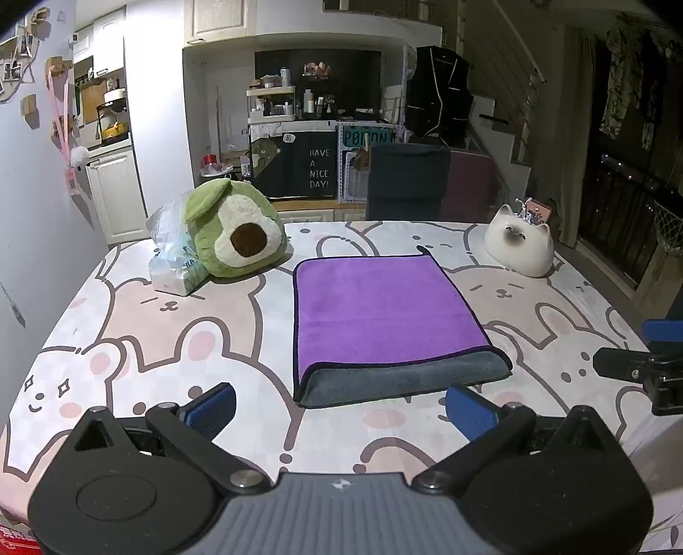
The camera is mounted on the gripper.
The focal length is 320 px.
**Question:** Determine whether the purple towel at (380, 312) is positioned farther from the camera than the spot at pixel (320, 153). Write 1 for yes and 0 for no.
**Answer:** 0

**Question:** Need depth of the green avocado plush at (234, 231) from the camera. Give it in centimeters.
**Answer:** 53.3

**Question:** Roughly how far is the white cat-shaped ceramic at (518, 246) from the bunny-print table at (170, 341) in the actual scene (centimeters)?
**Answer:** 68.8

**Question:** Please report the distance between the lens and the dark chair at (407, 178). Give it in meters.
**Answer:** 1.305

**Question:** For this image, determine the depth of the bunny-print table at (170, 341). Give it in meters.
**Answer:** 0.443

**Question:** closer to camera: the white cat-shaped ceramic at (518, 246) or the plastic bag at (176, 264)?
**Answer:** plastic bag

